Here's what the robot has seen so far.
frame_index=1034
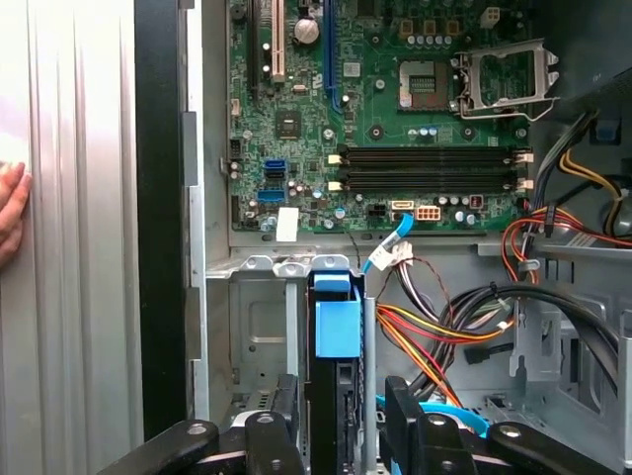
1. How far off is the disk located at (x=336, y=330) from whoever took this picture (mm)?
180 millimetres
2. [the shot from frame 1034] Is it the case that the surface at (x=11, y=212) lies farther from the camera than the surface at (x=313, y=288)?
Yep
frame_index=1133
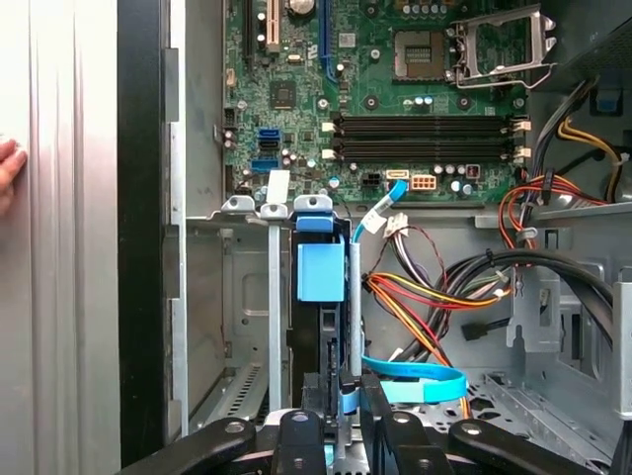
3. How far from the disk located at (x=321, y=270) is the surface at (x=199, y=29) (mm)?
194 millimetres
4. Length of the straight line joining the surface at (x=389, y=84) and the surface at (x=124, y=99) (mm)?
217 millimetres
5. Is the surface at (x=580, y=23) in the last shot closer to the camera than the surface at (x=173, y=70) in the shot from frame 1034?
Nope
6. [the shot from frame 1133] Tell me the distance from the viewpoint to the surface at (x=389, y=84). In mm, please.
314 millimetres
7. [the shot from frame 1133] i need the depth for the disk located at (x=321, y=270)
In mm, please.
177 millimetres
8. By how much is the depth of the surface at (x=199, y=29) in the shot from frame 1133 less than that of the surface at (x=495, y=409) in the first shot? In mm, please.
53 millimetres
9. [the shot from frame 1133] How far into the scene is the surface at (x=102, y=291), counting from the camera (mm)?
340 millimetres
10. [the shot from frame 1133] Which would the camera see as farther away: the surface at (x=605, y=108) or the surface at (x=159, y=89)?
The surface at (x=605, y=108)
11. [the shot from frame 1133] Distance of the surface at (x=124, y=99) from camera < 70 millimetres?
Nope
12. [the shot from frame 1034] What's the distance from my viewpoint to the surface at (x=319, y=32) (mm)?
311 millimetres
